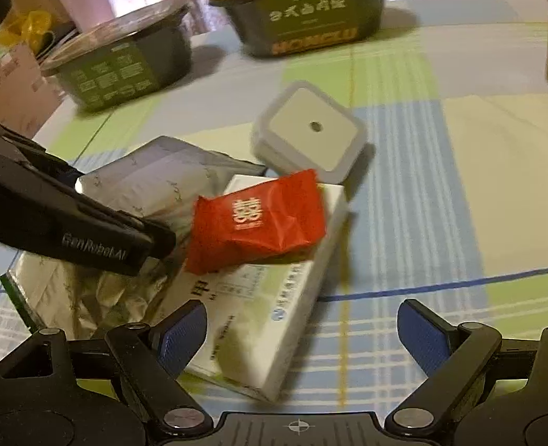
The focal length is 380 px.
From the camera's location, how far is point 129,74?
0.408 metres

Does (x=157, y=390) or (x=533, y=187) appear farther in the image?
(x=533, y=187)

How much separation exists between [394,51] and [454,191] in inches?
8.35

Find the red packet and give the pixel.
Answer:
[258,219]

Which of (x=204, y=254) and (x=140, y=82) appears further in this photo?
(x=140, y=82)

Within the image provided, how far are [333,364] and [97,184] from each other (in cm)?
16.1

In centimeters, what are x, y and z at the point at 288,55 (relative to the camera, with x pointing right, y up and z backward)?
(1.4, 18.5, -40.7)

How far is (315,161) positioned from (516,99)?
7.44 inches

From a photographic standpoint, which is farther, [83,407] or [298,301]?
[298,301]

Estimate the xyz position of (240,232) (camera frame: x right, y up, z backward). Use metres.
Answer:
(-0.016, -0.004, -0.191)

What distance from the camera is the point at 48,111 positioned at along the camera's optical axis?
44.61 inches

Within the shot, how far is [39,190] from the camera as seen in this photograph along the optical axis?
128mm

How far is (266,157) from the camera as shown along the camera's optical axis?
22.9 centimetres

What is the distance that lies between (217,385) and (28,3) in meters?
1.799

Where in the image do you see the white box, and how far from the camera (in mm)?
(268, 310), 175 mm

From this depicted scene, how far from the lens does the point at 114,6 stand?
1.227 metres

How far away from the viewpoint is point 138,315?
0.611 ft

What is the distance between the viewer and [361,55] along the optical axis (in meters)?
0.370

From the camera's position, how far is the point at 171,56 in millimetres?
412
